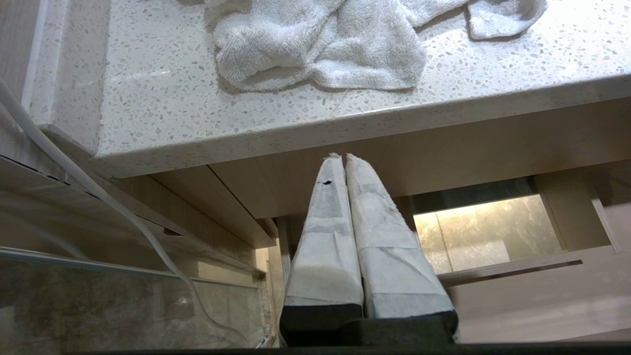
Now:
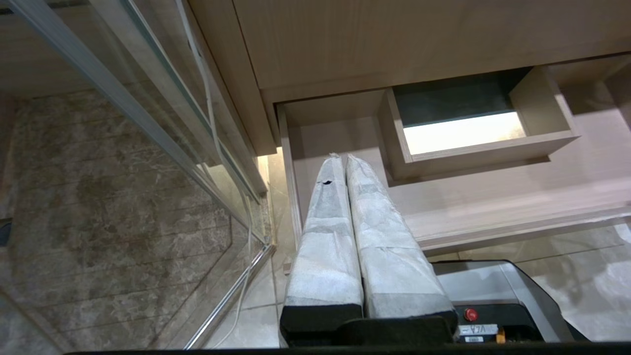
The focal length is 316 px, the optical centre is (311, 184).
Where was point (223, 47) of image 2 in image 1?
[211, 203]
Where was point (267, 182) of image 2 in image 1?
[266, 265]
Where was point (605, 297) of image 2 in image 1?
out of view
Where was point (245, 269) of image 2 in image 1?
out of view
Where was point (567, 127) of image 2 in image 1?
[607, 241]
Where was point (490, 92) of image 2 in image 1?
hidden
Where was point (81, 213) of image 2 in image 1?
[66, 295]
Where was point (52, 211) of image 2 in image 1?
[34, 292]
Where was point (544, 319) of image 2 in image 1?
out of view
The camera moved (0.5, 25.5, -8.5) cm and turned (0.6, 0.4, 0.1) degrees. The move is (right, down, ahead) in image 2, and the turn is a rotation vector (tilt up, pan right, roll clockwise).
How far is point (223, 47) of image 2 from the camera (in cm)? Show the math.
In image 1: (211, 203)
Lens distortion: small
Corrected for the turn = (211, 203) rotated by (-0.6, -0.4, -0.1) degrees = (209, 207)
Shift in y = 207 - 47 = 160 px
Pixels from centre = 207 - 184 = 23 px
Depth = (focal length * move down - pixels from centre * move ahead) / shift = (316 * 25.5 - 23 * (-8.5)) / 160 = (8058 - (-195.5)) / 160 = 8253.5 / 160 = 51.6 cm
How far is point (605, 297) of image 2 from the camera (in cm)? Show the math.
In image 1: out of view, so can't triangulate
Depth by eye ≈ 94.0 cm
